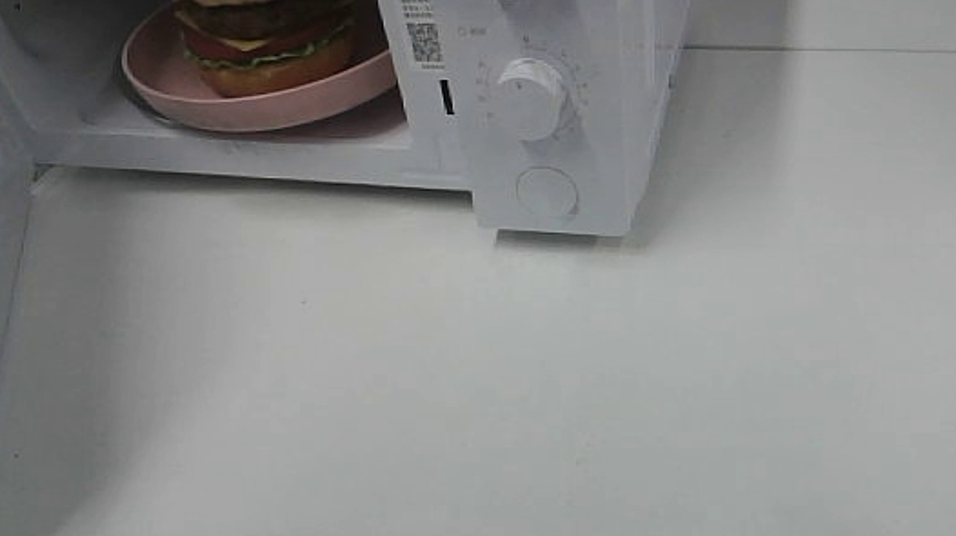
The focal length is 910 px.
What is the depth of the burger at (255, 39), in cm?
51.2
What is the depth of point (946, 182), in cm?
54.9
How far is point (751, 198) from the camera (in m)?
0.553
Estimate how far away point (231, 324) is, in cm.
51.8
